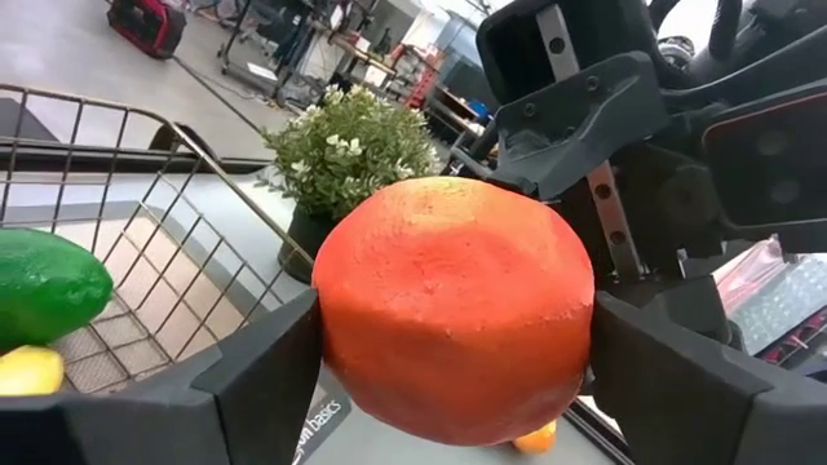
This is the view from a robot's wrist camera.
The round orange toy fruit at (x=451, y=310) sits 2.5 cm from the gripper's fingertips.
